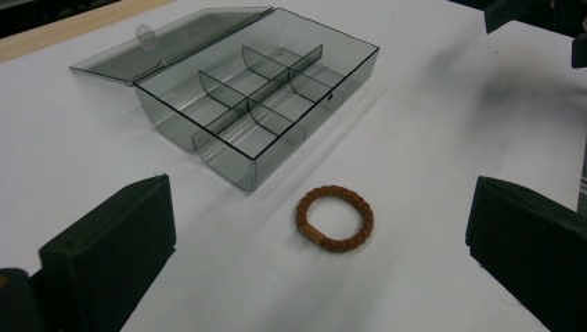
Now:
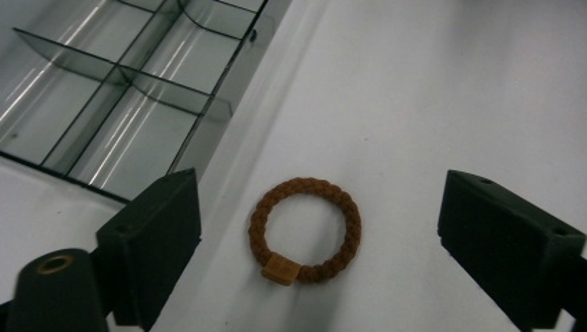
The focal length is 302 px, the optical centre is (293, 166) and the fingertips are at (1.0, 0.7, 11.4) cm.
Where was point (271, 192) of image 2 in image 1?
[317, 188]
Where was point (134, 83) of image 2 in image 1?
[251, 111]
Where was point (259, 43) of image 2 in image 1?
[329, 108]
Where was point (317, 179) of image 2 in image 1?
[349, 189]
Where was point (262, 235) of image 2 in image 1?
[305, 212]
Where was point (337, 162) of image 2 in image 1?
[365, 185]
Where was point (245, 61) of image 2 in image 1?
[320, 112]
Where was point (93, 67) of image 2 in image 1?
[230, 97]
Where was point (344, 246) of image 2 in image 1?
[358, 233]
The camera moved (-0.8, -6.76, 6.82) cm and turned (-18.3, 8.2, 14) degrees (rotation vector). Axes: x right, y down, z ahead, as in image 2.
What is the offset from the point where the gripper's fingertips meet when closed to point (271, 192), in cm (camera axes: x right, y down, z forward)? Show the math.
Match in image 1: (317, 188)
Lens distortion: small
With the camera's turn undone = (317, 188) rotated by (18.3, -8.2, -14) degrees = (266, 89)
Disparity in y = 89 - 192 = -103 px
Pixels from centre = 89 - 166 = -77 px
Depth = (focal length * move down - pixels from centre * move ahead) / disparity = (302 * (-6.76) - (-77) * 6.82) / (-103) = (-2041.52 - (-525.14)) / (-103) = -1516.38 / (-103) = 14.7 cm
Right of the camera = (x - centre x) * depth / focal length = (271 - 293) * 14.7 / 302 = -1.1 cm
Down from the camera = (y - centre y) * depth / focal length = (192 - 166) * 14.7 / 302 = 1.3 cm
From the fingertips = (right, down, depth) - fingertips = (-1.1, 1.3, 14.7) - (1.0, 0.7, 11.4) = (-2.1, 0.6, 3.3) cm
Between the fingers? no
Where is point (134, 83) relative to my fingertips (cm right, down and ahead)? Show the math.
Match in image 1: (251, 111)
Lens distortion: small
With the camera's turn undone = (251, 111) rotated by (18.3, -8.2, -14) degrees = (171, 18)
Disparity in y = 18 - 83 = -65 px
Pixels from centre = 18 - 166 = -148 px
Depth = (focal length * move down - pixels from centre * move ahead) / disparity = (302 * (-6.76) - (-148) * 6.82) / (-65) = (-2041.52 - (-1009.36)) / (-65) = -1032.16 / (-65) = 15.9 cm
Right of the camera = (x - centre x) * depth / focal length = (134 - 293) * 15.9 / 302 = -8.4 cm
Down from the camera = (y - centre y) * depth / focal length = (83 - 166) * 15.9 / 302 = -4.4 cm
From the fingertips = (right, down, depth) - fingertips = (-8.4, -4.4, 15.9) - (1.0, 0.7, 11.4) = (-9.4, -5.1, 4.5) cm
Between the fingers? no
